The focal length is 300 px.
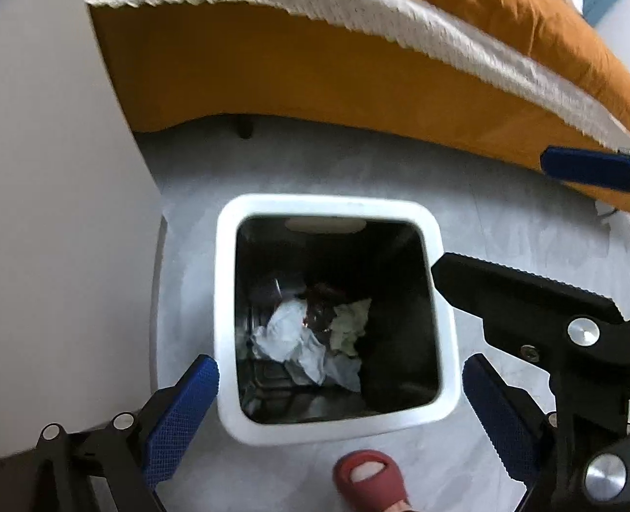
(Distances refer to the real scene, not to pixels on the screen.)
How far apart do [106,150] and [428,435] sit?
0.674 m

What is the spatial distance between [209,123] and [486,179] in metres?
0.732

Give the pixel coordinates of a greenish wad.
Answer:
(349,329)

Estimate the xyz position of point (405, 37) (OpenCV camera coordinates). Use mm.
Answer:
(108, -283, 299)

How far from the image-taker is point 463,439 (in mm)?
487

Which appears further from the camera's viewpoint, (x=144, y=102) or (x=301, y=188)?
(x=301, y=188)

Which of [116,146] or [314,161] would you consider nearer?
[116,146]

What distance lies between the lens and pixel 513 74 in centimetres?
32.1

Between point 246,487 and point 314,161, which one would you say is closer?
point 246,487

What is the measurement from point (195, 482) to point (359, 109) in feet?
2.340

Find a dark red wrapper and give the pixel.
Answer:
(319, 314)

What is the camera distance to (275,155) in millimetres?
626

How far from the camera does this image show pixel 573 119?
1.209ft

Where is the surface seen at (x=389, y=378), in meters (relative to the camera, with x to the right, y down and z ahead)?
(0.093, 0.154, 0.351)

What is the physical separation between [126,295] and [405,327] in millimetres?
336

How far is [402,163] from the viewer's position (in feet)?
2.234

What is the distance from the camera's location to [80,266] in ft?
0.708

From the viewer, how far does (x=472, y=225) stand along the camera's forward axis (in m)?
0.661

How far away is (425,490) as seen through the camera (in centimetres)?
43.9

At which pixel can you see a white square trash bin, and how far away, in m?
(230, 322), 0.223 m
